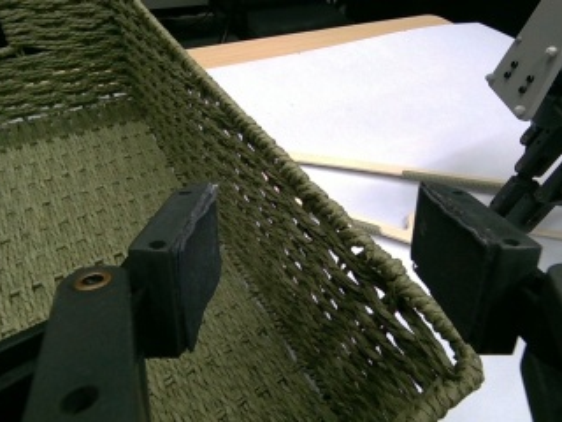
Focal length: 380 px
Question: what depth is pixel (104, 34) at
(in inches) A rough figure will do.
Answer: 13 inches.

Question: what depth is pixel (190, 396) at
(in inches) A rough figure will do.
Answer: 8 inches.

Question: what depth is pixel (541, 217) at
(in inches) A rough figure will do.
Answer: 11 inches.

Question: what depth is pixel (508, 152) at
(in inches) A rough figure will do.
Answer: 16 inches.

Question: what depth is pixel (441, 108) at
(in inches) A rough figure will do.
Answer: 18 inches.

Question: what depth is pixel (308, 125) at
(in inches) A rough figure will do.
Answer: 16 inches.

